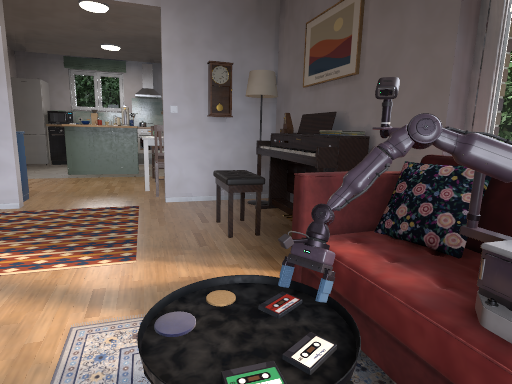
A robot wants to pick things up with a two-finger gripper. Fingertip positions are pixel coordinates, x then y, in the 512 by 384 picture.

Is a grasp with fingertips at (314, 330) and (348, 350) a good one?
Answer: No

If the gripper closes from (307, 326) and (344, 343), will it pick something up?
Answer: No

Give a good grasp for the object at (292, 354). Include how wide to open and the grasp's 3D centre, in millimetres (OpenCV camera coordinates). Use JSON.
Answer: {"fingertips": [[292, 344], [329, 364]], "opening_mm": 84, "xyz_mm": [106, 316, 641]}

